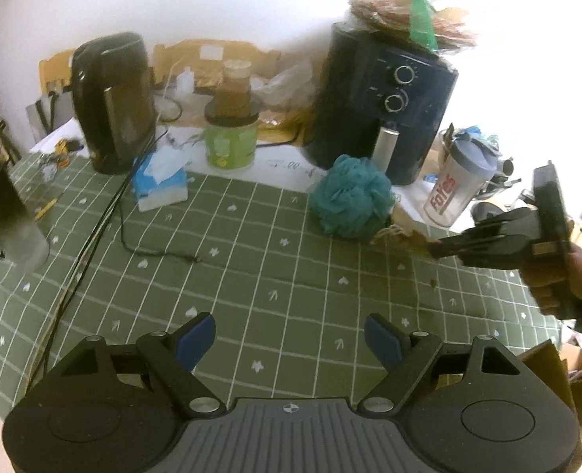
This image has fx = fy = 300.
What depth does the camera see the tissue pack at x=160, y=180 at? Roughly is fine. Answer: about 424 mm
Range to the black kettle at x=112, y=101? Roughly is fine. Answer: about 383 mm
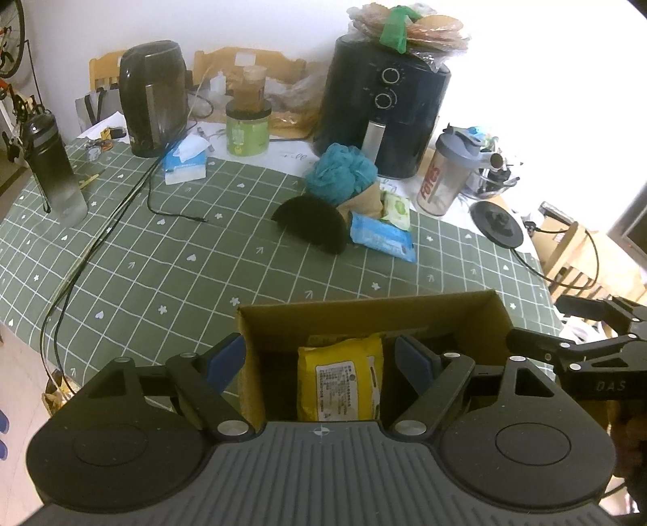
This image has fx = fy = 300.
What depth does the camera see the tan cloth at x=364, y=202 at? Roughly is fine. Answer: about 497 mm
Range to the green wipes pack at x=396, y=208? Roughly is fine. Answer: about 538 mm
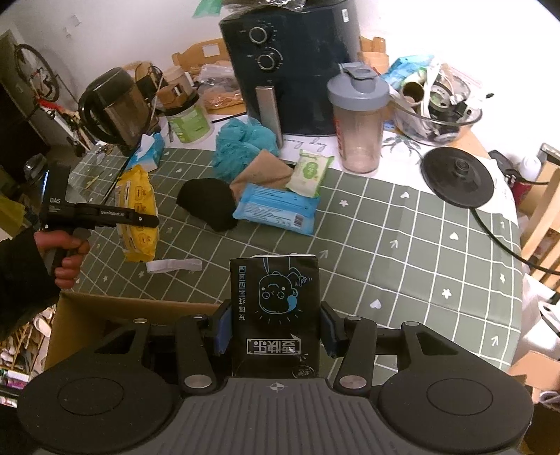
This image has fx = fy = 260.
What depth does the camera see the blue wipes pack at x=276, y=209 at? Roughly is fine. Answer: about 405 mm
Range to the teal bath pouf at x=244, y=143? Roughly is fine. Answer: about 413 mm
